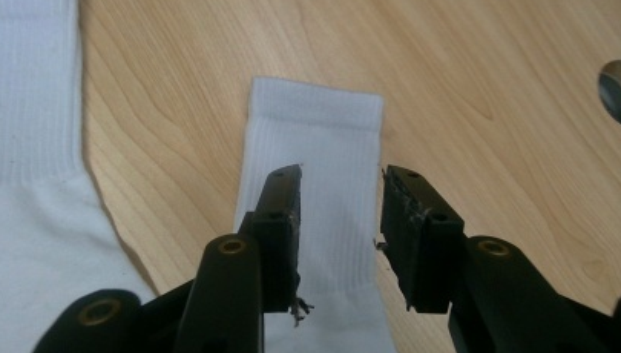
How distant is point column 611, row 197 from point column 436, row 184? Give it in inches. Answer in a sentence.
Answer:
The Euclidean distance from point column 436, row 184 to point column 611, row 197 measures 4.7 inches.
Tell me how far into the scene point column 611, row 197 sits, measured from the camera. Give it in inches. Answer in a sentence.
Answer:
Seen from the camera, point column 611, row 197 lies at a depth of 8.1 inches.
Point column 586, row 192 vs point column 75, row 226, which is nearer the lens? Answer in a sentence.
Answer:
Between point column 586, row 192 and point column 75, row 226, the one more in the foreground is point column 75, row 226.
